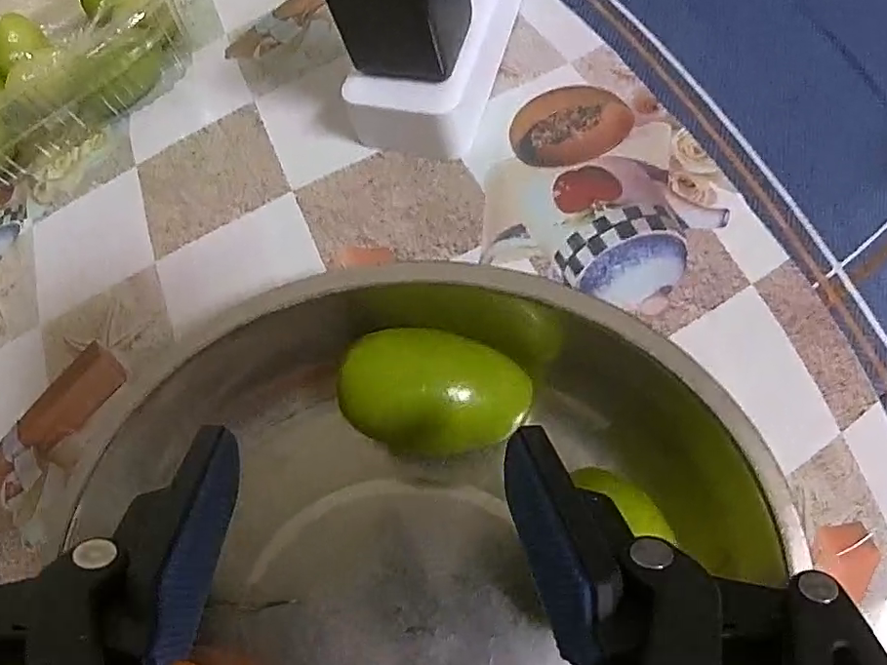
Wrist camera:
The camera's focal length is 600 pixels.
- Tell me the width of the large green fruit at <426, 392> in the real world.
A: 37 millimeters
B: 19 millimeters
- A
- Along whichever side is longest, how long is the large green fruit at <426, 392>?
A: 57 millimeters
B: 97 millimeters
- A
